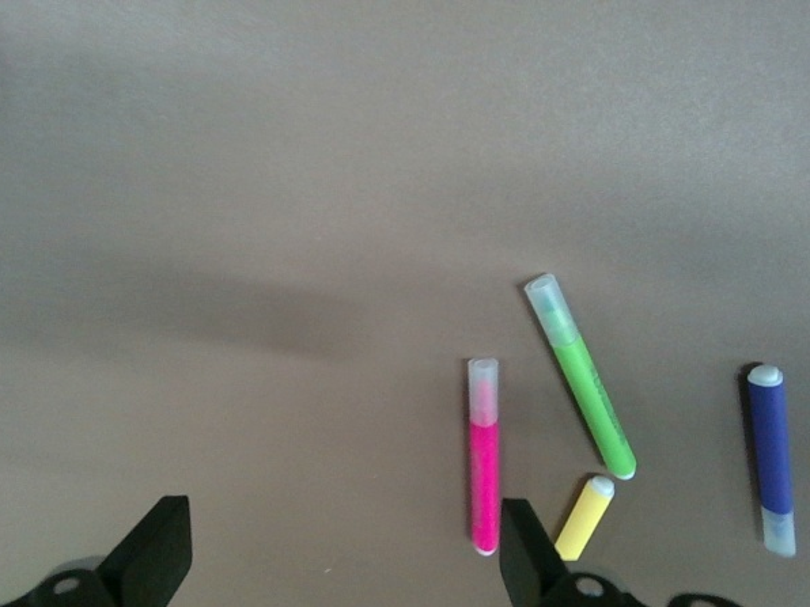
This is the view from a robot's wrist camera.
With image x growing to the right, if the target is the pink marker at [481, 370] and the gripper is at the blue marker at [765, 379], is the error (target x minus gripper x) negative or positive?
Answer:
negative
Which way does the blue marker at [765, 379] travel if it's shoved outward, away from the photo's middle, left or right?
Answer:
right
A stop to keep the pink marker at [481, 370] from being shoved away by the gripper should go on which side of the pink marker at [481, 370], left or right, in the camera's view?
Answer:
right
